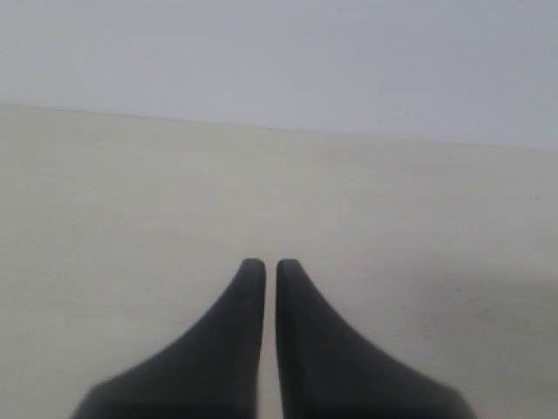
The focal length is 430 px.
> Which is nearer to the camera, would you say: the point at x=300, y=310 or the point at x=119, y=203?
the point at x=300, y=310
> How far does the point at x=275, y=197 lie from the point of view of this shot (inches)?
20 inches
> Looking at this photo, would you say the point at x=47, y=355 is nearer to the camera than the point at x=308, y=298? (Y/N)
N
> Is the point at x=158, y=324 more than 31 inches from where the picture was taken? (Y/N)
N
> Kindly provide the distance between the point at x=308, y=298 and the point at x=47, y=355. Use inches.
12 inches
